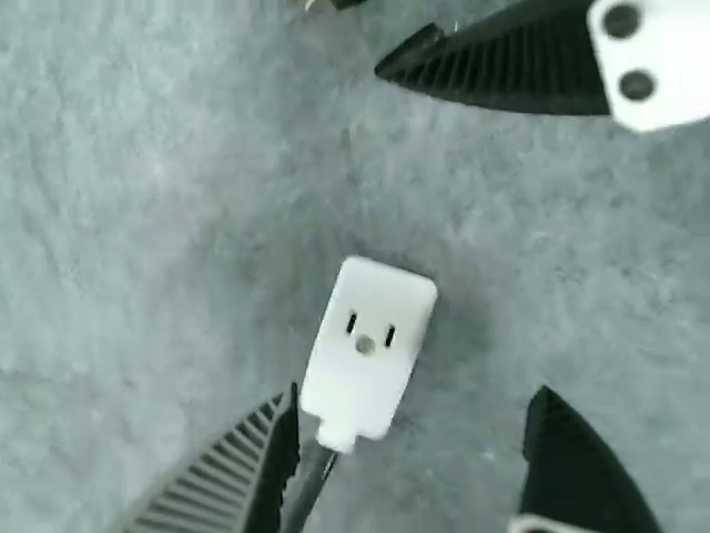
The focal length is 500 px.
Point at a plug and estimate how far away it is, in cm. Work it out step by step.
Pixel: (381, 305)
Edges: (331, 449), (394, 268)
Apparent size = sqrt((394 - 331)^2 + (449 - 268)^2) = 192 px
Actual size ≈ 5.9 cm
Depth = focal length * actual size / apparent size = 500 * 5.9 / 192 = 15.4 cm
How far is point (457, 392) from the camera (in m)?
0.158
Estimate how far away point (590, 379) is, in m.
0.150
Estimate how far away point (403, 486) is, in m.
0.166
